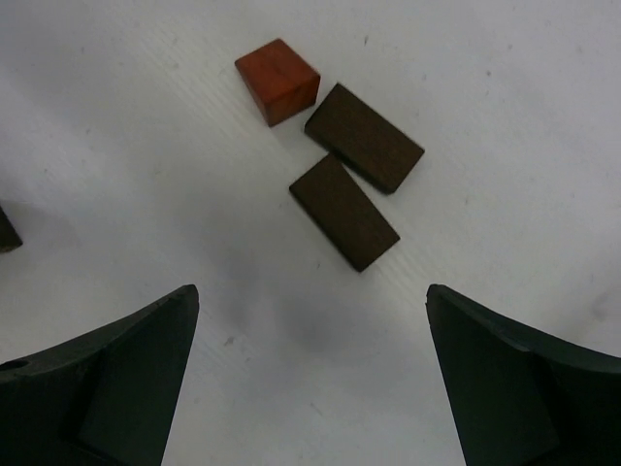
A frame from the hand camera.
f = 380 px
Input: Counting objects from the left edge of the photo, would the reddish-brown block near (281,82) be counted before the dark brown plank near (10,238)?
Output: no
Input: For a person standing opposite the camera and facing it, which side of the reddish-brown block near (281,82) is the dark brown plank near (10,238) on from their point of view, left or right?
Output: right
